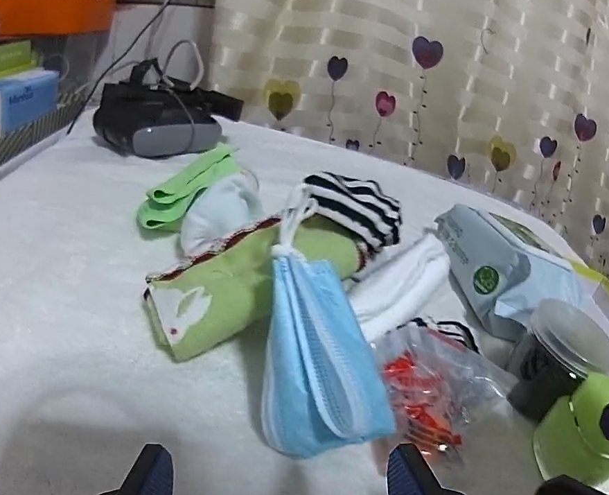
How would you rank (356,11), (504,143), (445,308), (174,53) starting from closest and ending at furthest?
(445,308) → (356,11) → (174,53) → (504,143)

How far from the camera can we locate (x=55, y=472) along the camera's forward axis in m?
0.133

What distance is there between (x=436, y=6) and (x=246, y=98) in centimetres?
40.2

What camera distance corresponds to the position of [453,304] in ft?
1.076

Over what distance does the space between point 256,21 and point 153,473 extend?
0.683m

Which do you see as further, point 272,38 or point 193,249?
point 272,38

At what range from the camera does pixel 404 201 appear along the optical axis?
509 millimetres

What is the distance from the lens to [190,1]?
28.63 inches

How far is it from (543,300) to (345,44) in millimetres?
595

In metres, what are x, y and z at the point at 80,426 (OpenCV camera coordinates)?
(-0.099, 0.074, 0.156)

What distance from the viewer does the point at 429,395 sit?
18.1cm

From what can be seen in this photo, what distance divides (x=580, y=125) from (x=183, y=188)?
3.086 feet

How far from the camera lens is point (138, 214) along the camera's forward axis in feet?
1.071

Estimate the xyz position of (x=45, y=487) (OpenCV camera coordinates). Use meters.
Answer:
(-0.103, 0.090, 0.126)

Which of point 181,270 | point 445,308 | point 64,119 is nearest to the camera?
point 181,270

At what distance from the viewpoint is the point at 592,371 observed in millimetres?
198

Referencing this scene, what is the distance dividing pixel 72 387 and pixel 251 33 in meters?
0.619

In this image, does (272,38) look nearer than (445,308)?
No

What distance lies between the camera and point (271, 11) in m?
0.629

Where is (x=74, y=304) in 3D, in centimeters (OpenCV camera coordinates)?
(-13.3, 2.8, 22.1)

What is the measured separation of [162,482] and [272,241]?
14.4 centimetres

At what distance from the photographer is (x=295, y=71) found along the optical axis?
27.62 inches

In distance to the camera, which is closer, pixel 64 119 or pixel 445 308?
pixel 445 308
